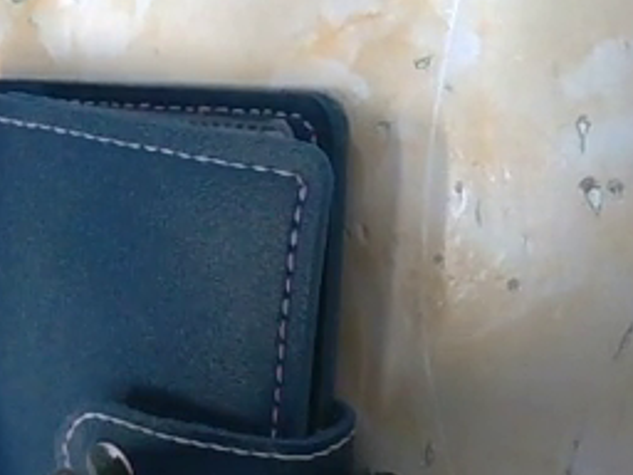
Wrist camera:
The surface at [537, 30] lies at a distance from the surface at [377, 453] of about 6 centimeters.
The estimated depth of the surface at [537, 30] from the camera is 13 centimeters.
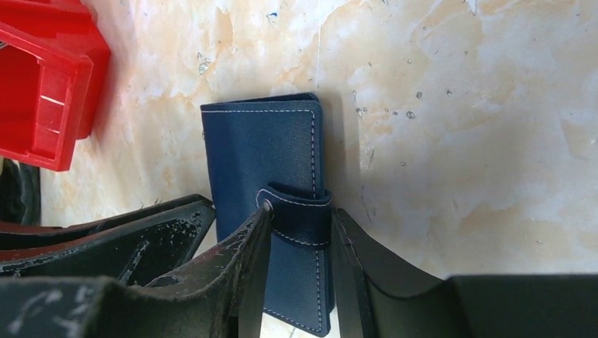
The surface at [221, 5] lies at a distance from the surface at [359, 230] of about 13 centimeters.
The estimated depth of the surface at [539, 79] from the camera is 10 centimeters.
